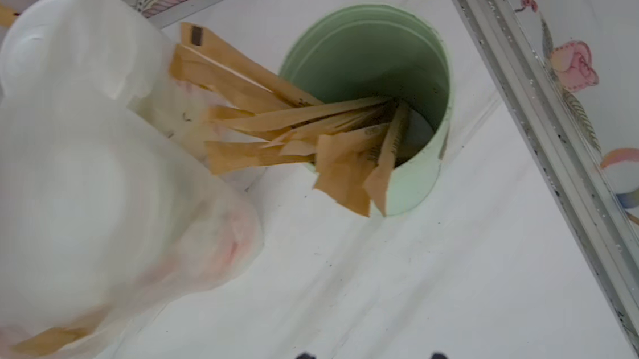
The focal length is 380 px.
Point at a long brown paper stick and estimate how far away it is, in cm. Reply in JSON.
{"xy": [200, 40], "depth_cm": 18.3}
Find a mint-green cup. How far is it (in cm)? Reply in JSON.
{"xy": [371, 52], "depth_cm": 27.8}
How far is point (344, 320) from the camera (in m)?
0.34
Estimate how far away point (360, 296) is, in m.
0.34
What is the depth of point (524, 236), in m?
0.33
